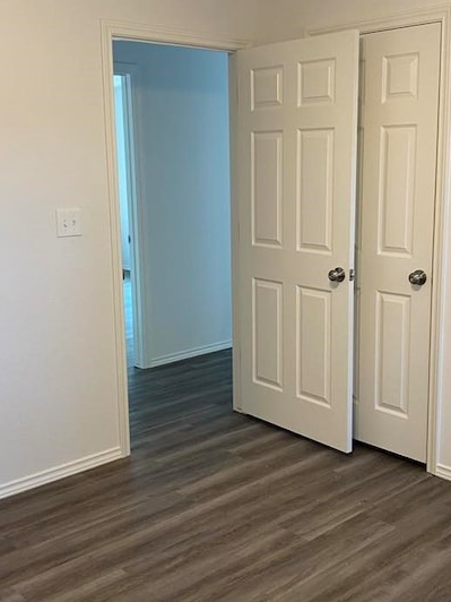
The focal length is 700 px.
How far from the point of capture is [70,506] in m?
3.05

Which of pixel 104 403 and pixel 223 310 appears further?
pixel 223 310

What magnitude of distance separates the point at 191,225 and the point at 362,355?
2056 millimetres

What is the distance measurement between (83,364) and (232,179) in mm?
1336

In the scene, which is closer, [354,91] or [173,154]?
[354,91]

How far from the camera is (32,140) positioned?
9.83 ft

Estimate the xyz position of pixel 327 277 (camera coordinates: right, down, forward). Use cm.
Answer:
(50, -11, 341)

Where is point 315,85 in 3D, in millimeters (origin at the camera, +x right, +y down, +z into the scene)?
(428, -1021, 3298)

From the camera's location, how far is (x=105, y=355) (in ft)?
11.2

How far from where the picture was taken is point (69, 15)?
3.04m

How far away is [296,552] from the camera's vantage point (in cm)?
266

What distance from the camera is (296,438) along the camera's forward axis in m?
3.72

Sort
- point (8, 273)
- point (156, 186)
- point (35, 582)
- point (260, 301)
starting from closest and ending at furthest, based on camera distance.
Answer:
1. point (35, 582)
2. point (8, 273)
3. point (260, 301)
4. point (156, 186)

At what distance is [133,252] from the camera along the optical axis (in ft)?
16.2

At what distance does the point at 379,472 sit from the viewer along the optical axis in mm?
3306

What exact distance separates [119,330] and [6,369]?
584 mm

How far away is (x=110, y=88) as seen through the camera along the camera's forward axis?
10.6 ft

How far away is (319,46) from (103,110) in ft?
3.44

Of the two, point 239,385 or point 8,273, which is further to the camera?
point 239,385

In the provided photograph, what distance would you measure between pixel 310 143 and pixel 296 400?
1.33 m

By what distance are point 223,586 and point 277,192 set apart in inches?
76.4

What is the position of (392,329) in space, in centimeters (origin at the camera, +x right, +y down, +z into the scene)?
(80, 14, 335)

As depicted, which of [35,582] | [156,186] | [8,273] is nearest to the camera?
[35,582]
